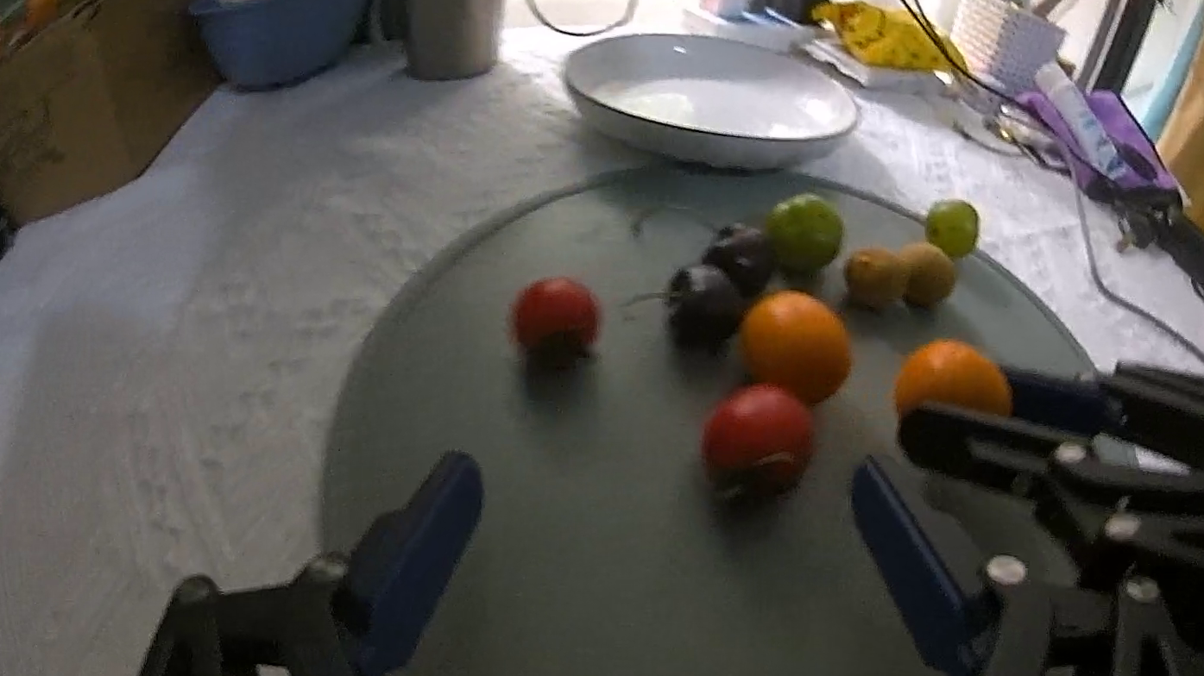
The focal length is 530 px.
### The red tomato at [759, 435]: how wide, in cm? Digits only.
2.9

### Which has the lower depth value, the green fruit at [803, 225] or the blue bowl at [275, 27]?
green fruit

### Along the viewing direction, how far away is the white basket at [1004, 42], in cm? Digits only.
39.4

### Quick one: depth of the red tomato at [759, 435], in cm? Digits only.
12.9

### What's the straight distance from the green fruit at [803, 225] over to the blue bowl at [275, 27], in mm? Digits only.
367

